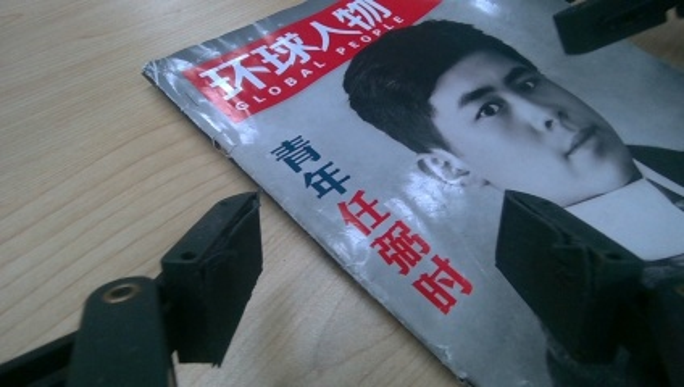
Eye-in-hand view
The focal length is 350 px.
Operator: Is point (496, 218) less than 6 cm away from where the picture was taken?
Robot: no
Operator: Is point (289, 29) less than 41 cm away from where the picture was taken?
Robot: yes
Operator: Is point (128, 124) less than 33 cm away from where the picture was taken?
Robot: yes
Operator: Is point (263, 150) less than 6 cm away from where the picture was taken?
Robot: no
